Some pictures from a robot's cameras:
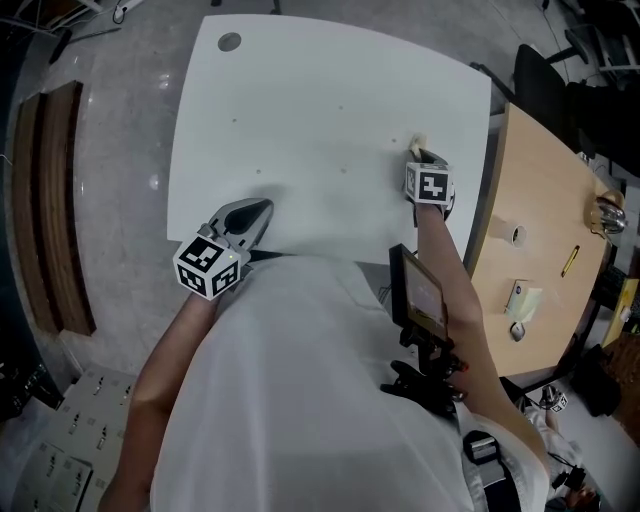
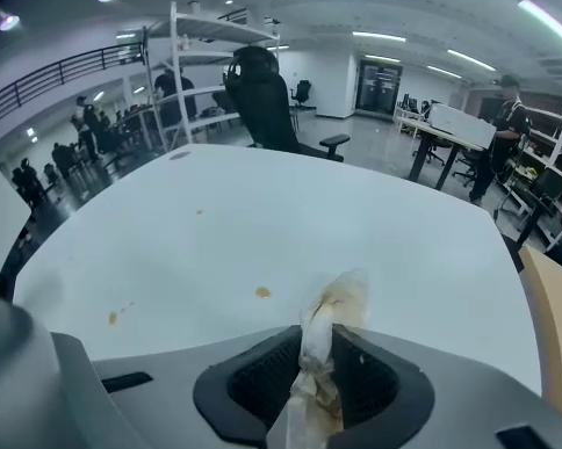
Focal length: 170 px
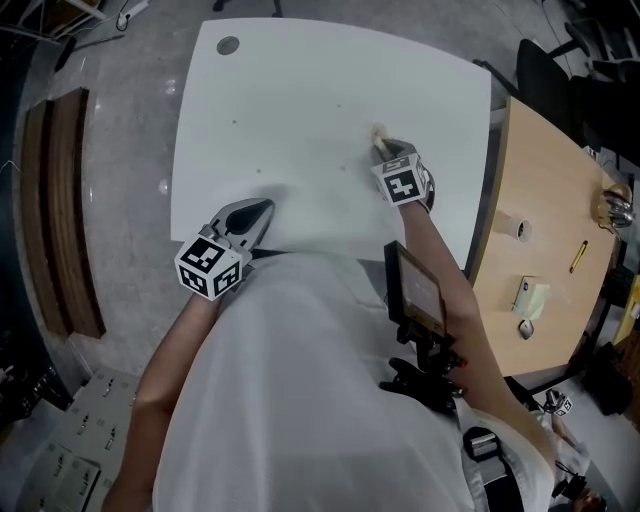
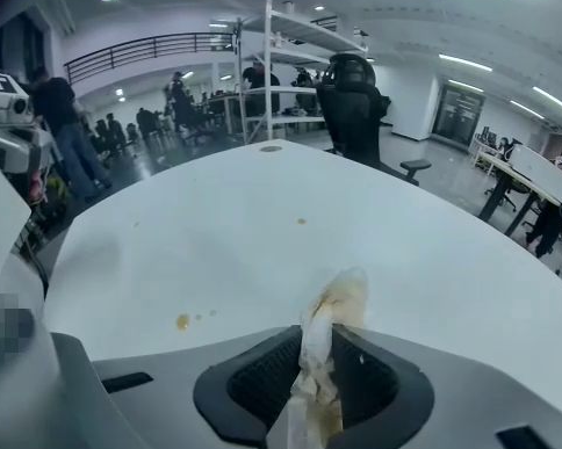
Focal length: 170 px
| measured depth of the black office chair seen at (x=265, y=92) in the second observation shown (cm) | 69.6 |
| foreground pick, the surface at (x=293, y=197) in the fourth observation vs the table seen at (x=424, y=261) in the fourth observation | table seen at (x=424, y=261) in the fourth observation |
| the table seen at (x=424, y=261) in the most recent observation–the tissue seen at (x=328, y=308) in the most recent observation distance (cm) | 12.2 |
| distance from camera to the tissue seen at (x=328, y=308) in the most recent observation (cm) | 10.3 |
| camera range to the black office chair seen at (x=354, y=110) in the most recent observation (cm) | 67.5 |
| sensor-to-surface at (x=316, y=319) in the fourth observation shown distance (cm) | 10.0 |
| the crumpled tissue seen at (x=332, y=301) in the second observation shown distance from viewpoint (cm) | 10.6 |
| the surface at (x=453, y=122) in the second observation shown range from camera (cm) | 105.7 |
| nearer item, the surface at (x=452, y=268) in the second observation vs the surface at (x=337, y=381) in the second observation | surface at (x=337, y=381) in the second observation |
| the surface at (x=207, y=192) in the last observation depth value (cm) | 28.9 |
